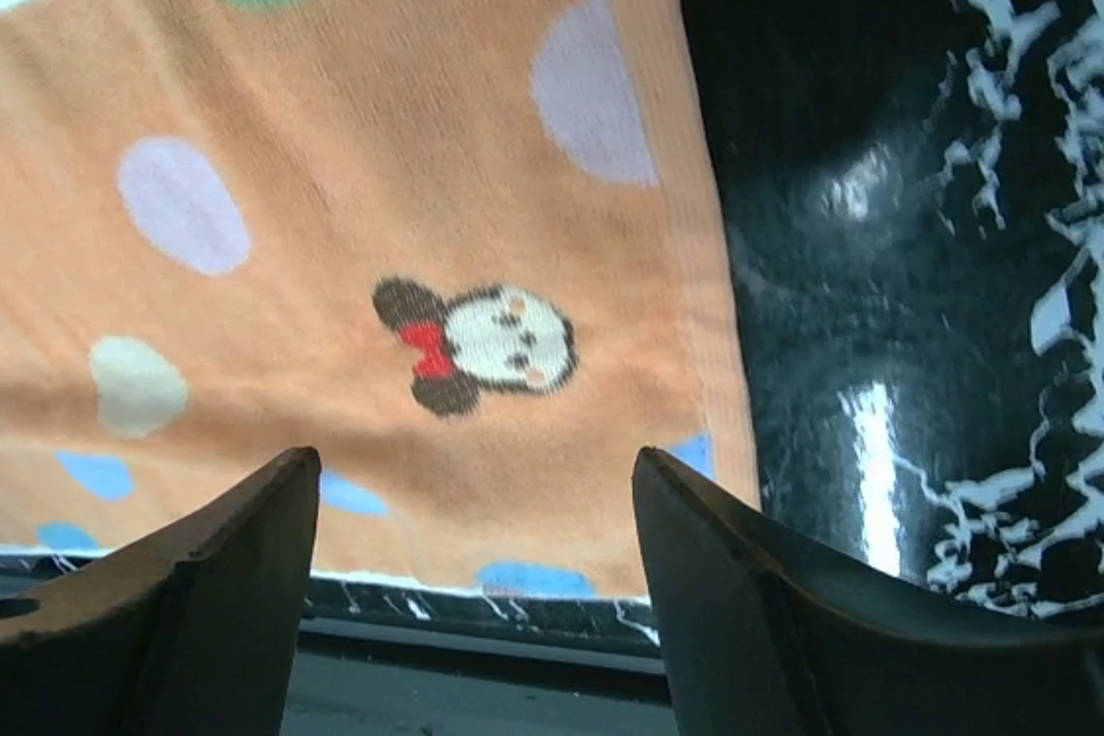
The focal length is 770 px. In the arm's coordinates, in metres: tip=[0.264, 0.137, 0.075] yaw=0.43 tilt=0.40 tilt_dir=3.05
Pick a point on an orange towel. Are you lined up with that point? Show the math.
Orange towel: at (338, 173)
Going straight down, the gripper lands at: (565, 289)
Offset right in the picture ~ -0.060 m
Offset up in the picture ~ 0.024 m
Picture right, in the arm's axes = (cos(yaw), sin(yaw)) = (cos(0.43), sin(0.43)) = (0.909, 0.417)
Picture up, in the arm's axes = (-sin(yaw), cos(yaw)) = (-0.417, 0.909)
Move = offset right * picture right + offset up * picture up = -0.060 * (0.909, 0.417) + 0.024 * (-0.417, 0.909) = (-0.065, -0.003) m
Target = tip + move = (0.264, 0.137) + (-0.065, -0.003) = (0.199, 0.134) m
Distance to move = sqrt((-0.065)**2 + (-0.003)**2) = 0.065 m
Lined up (within 0.02 m)? 0.065 >= 0.02, so no
